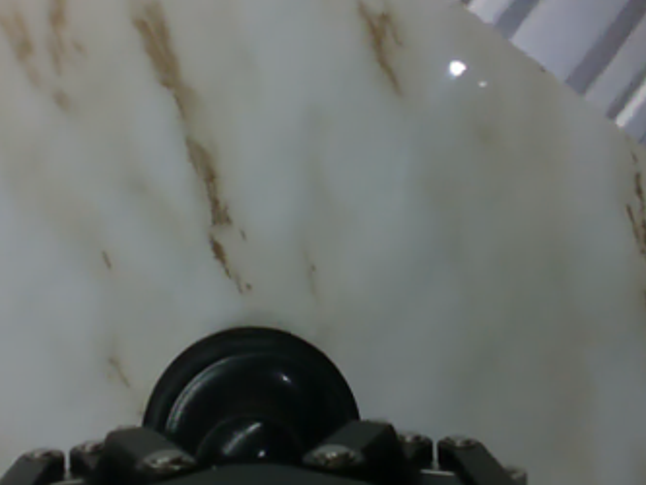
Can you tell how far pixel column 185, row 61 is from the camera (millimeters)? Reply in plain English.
In this image, the depth of pixel column 185, row 61 is roughly 367 mm.
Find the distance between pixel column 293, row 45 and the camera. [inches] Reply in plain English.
Looking through the camera, pixel column 293, row 45 is about 14.6 in away.
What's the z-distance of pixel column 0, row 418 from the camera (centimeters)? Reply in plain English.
Pixel column 0, row 418 appears at a camera distance of 35.0 cm.
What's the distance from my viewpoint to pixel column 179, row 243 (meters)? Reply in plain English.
The estimated depth of pixel column 179, row 243 from the camera is 0.362 m.
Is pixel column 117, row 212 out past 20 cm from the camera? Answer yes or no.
yes
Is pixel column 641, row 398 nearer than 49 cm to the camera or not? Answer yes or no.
yes
